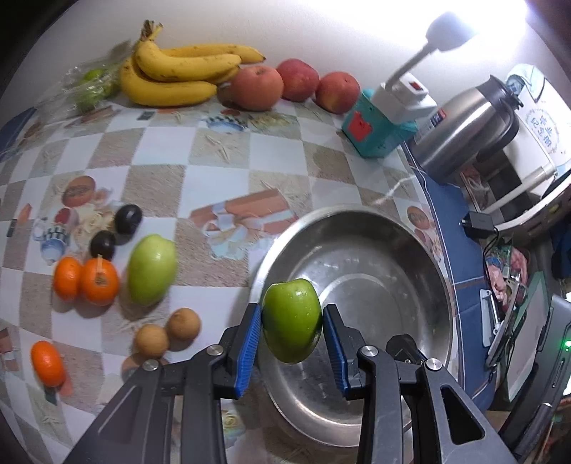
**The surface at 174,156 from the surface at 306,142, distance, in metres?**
They're about 0.162 metres apart.

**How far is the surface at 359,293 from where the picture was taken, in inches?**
Roughly 8.2 inches.

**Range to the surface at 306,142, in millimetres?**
Estimated at 257 millimetres.

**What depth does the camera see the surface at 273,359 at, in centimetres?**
It's 15.5 centimetres away.

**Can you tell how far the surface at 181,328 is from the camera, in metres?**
The surface at 181,328 sits about 0.131 metres away.

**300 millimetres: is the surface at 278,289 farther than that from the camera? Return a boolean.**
false

